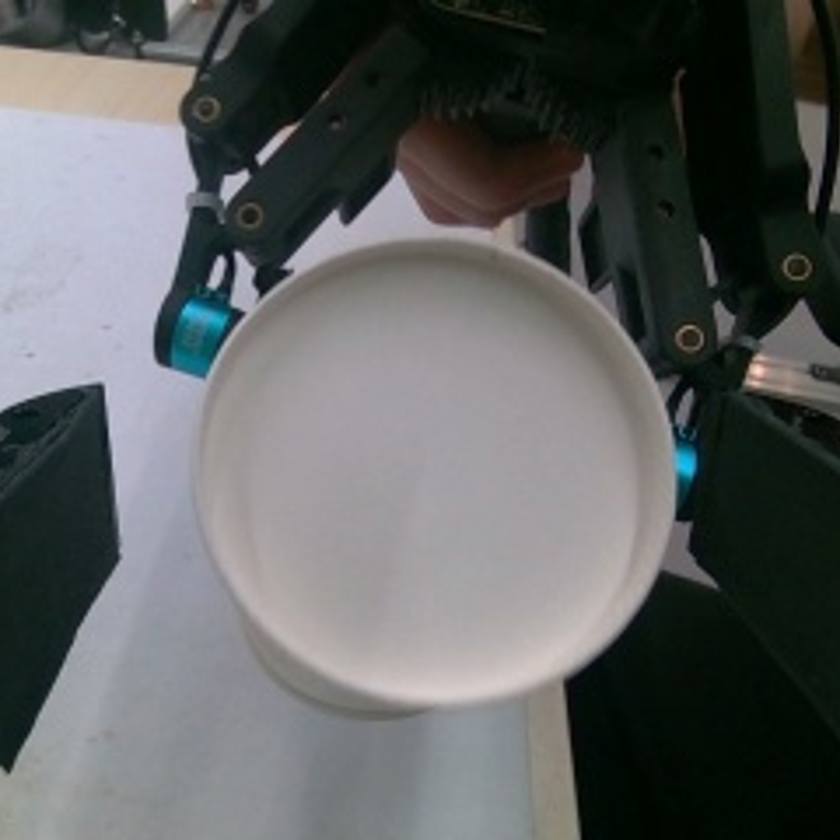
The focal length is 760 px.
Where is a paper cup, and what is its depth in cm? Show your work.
Position in the image: (435, 463)
Opposite edges: (197, 477), (673, 477)
Apparent size = 673 - 197 = 476 px
Actual size ≈ 5.7 cm
Depth = focal length × actual size / apparent size = 760 × 5.7 / 476 = 9.1 cm
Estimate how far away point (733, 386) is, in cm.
13.6
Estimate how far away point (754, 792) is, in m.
0.307
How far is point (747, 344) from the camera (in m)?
0.137
